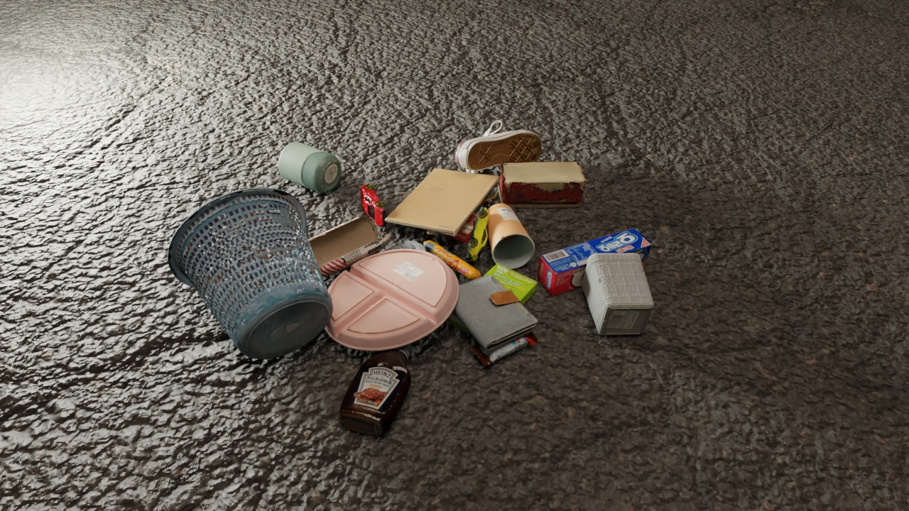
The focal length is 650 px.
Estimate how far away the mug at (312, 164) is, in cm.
134.9
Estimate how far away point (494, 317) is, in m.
1.024
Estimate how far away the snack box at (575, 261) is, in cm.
116.8
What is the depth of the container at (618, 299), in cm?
108.1
